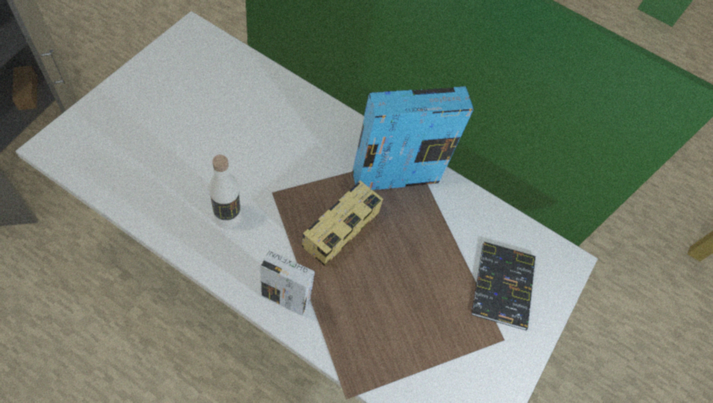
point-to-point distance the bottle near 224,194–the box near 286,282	0.7 feet
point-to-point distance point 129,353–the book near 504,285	4.0 feet
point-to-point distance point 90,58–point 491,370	6.6 feet
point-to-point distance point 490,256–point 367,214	1.0 feet
